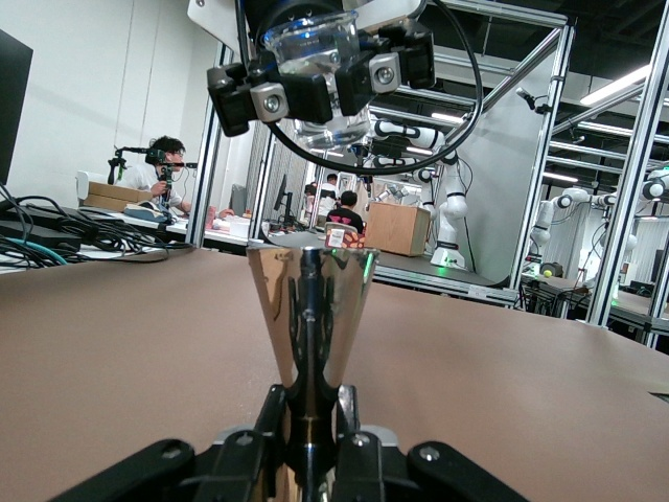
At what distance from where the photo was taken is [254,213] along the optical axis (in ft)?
6.040

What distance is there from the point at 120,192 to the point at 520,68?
2.265 meters

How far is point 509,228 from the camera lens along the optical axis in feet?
6.446

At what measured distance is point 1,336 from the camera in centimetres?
36.6

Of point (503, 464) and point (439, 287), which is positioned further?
point (439, 287)

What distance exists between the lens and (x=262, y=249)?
0.373ft

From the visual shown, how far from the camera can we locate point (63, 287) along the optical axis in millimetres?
550

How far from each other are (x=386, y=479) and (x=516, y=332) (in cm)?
82.5

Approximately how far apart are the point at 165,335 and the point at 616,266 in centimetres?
118.1

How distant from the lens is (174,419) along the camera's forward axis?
285 mm

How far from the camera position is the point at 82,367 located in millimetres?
334

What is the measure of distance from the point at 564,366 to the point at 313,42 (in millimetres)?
615

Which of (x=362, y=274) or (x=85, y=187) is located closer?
(x=362, y=274)

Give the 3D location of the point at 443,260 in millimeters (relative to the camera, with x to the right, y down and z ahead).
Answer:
(613, 31, 2358)

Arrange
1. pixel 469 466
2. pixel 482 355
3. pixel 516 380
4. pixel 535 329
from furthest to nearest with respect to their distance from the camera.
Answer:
1. pixel 535 329
2. pixel 482 355
3. pixel 516 380
4. pixel 469 466

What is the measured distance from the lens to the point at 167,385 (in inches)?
13.14

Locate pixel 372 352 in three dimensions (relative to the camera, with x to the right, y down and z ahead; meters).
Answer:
(0.044, 0.126, 0.523)

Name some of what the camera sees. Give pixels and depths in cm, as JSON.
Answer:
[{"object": "cup", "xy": [309, 313], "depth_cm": 11.2}]
